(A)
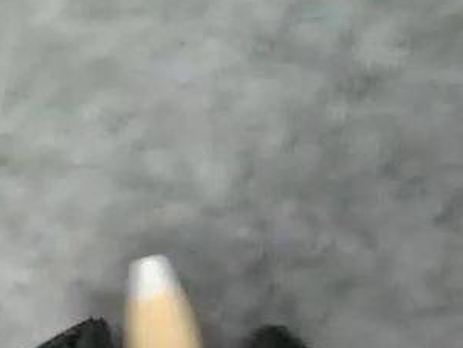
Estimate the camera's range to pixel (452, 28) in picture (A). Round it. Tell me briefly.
Close to 12 centimetres.
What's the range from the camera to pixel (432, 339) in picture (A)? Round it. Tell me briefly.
Approximately 13 centimetres.
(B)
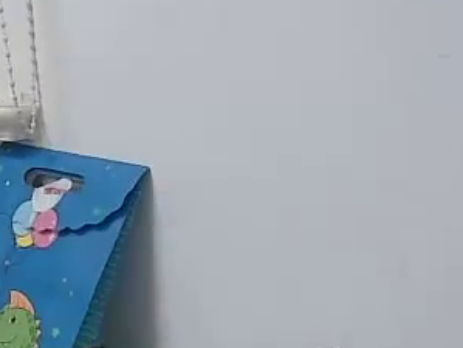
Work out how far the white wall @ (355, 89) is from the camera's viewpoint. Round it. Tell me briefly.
Roughly 49 centimetres.
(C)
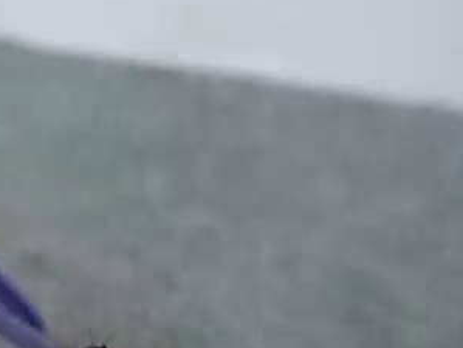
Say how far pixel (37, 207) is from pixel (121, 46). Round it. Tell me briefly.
About 18 centimetres, straight-line.
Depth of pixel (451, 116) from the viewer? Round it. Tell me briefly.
Roughly 47 centimetres.
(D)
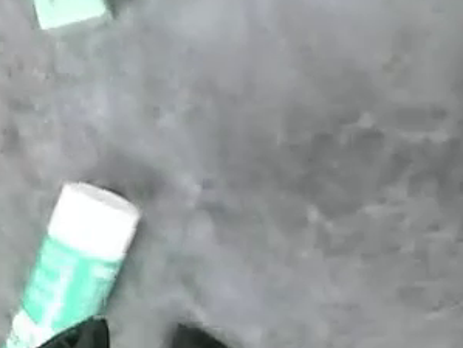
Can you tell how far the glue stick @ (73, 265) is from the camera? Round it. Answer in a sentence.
It's about 17 centimetres away.
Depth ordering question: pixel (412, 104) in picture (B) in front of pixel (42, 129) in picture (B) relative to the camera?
yes
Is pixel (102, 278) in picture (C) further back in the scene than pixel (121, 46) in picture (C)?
no
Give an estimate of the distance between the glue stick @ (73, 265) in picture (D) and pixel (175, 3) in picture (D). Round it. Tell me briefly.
Close to 7 centimetres.
